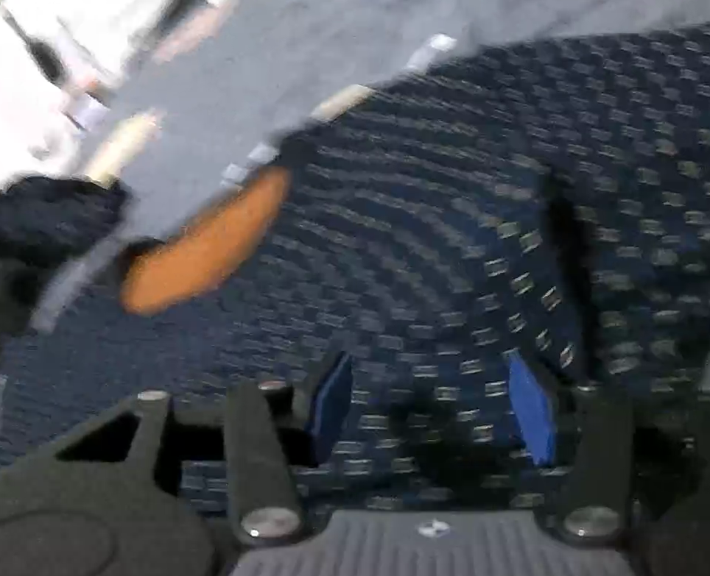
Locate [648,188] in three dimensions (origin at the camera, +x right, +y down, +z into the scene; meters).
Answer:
(0.095, -0.031, 0.158)

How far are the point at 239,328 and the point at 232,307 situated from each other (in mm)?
21

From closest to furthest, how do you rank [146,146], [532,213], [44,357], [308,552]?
[308,552] → [532,213] → [44,357] → [146,146]

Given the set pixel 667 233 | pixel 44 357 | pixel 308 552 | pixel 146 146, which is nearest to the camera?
pixel 308 552

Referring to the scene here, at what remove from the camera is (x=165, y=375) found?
26.4cm

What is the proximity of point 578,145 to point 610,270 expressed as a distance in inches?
2.55

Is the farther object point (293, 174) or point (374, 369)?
point (293, 174)

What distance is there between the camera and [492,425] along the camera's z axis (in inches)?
5.99

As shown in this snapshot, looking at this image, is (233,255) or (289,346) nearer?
(289,346)

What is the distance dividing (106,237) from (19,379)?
17.1 cm

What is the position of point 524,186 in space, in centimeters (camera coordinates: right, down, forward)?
(5.8, -3.5, 18.1)

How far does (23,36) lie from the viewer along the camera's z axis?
5.215ft

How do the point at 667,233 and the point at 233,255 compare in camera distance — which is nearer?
the point at 667,233

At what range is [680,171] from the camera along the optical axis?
0.502ft

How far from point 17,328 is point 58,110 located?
5.250ft

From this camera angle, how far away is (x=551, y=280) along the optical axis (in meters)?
0.153

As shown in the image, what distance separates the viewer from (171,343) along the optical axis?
0.281m

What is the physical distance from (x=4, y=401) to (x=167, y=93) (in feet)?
1.967

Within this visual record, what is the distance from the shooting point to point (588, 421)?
0.260ft

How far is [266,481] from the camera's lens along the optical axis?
0.069 meters

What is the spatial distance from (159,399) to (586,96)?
19.9 centimetres

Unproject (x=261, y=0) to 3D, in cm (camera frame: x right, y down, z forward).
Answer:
(-17.8, -49.8, 86.1)

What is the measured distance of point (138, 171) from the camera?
0.599 metres
